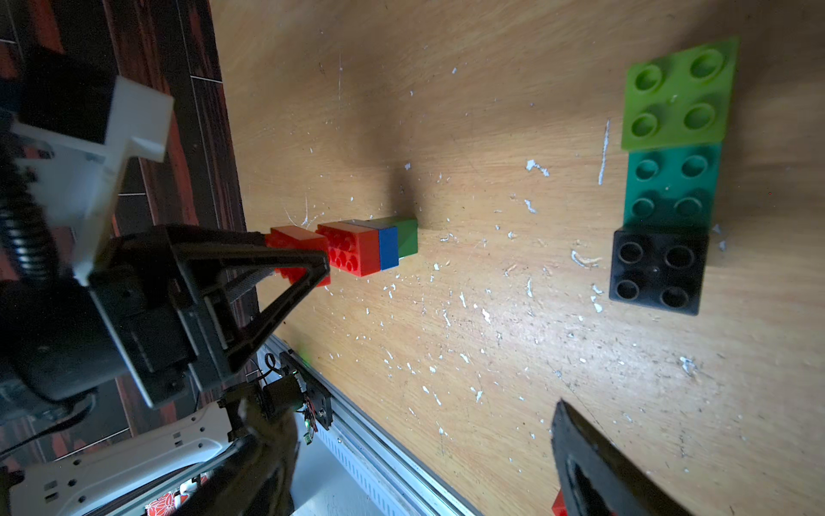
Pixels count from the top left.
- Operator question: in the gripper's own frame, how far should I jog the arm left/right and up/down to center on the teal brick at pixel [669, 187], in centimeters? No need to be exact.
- The in-plane displacement from the gripper axis to the teal brick at pixel [669, 187] amounts to 11 centimeters right and 6 centimeters up.
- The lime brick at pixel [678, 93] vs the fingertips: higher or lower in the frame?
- The lime brick at pixel [678, 93] is higher in the frame.
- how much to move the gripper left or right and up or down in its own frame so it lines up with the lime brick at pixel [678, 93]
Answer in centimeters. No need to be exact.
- In the end effector's frame, pointing the fingers straight at the lime brick at pixel [678, 93] calls for a shift of 10 centimeters right and 9 centimeters up.
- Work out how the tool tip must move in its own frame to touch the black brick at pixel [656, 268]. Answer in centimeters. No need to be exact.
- It's 10 centimeters right, 3 centimeters up and 4 centimeters forward.
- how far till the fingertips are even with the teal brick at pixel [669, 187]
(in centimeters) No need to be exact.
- About 6 centimeters along the axis.
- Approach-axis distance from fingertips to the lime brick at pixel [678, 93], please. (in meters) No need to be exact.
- The lime brick at pixel [678, 93]: 0.06 meters.
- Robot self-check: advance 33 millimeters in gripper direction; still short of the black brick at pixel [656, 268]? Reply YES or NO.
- YES
